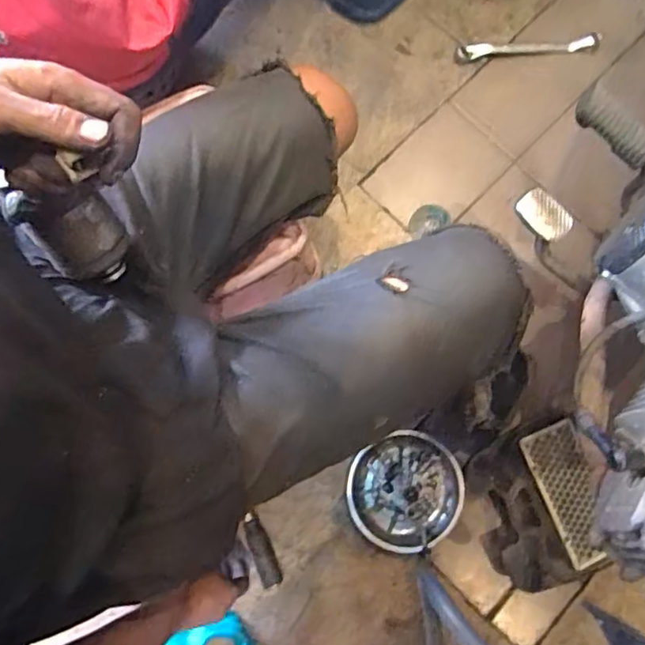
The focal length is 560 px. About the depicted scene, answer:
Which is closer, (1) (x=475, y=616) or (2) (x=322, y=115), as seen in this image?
(2) (x=322, y=115)

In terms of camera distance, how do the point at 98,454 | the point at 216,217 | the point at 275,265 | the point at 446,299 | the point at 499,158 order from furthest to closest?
1. the point at 499,158
2. the point at 275,265
3. the point at 216,217
4. the point at 446,299
5. the point at 98,454

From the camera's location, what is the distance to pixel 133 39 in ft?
1.874

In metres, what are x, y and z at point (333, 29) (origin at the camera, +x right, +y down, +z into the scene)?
(0.018, -0.474, 0.917)

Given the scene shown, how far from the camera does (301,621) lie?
28.87 inches

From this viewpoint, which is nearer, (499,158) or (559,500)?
(559,500)

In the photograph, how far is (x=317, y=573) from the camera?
74.4 cm

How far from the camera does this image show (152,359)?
1.424 ft

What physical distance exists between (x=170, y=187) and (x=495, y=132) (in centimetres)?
58.3

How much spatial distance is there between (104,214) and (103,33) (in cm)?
23.0

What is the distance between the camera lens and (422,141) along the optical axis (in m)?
0.882

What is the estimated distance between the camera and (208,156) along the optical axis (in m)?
0.531

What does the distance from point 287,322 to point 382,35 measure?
2.162 feet

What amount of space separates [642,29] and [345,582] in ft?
3.208

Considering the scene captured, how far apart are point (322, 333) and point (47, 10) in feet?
1.350

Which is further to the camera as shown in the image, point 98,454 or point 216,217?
point 216,217

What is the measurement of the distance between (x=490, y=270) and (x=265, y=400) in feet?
0.704

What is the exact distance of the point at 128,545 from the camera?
37.7cm

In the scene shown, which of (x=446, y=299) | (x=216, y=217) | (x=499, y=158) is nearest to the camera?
(x=446, y=299)

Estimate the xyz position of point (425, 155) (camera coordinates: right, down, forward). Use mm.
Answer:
(162, -261, 878)

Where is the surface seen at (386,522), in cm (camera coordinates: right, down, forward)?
(8.5, 26.4, 73.9)

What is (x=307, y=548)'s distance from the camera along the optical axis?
750 millimetres

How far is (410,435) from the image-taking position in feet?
2.491
